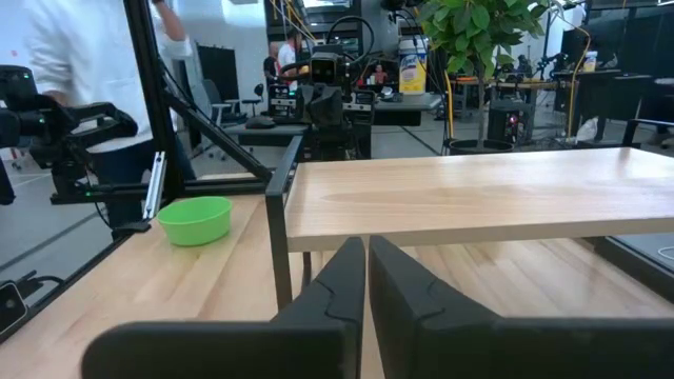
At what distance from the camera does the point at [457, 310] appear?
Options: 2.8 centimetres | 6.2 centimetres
6.2 centimetres
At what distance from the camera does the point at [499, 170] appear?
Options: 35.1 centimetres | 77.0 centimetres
35.1 centimetres
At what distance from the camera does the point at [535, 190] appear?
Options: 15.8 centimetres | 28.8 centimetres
28.8 centimetres
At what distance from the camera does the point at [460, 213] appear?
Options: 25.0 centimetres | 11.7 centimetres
25.0 centimetres
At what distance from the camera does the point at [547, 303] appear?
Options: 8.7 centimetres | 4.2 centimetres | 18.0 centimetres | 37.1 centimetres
37.1 centimetres
